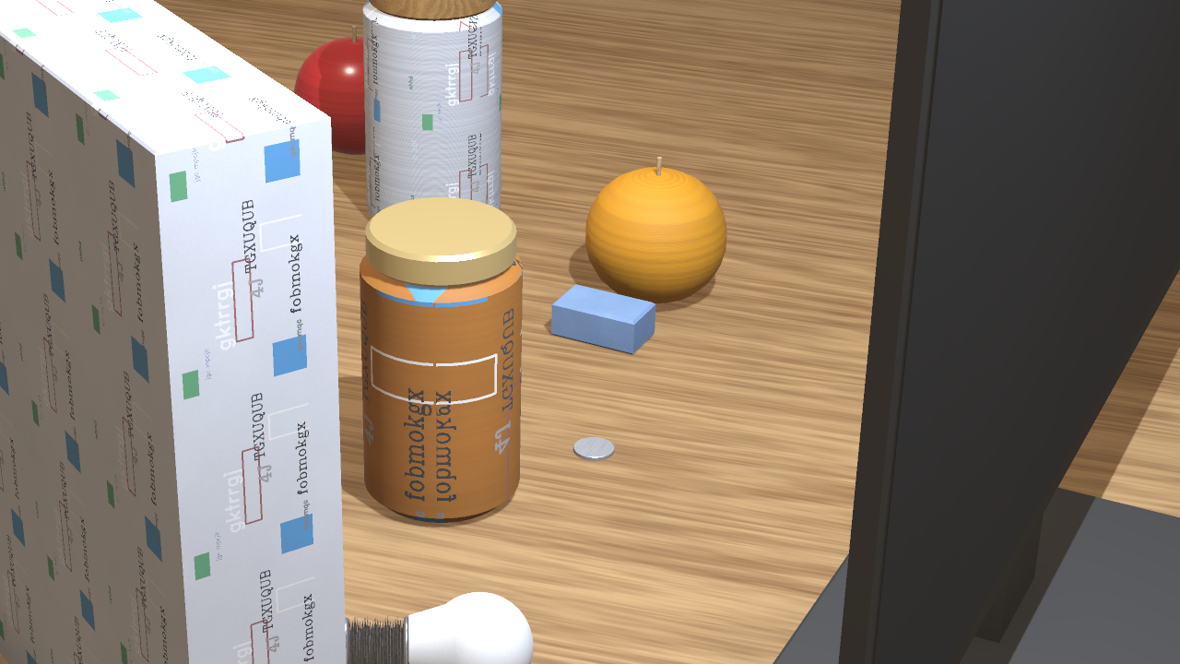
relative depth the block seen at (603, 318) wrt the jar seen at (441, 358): 19 centimeters
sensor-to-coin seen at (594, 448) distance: 107 centimeters
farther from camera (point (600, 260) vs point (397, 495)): point (600, 260)
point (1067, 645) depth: 92 centimeters
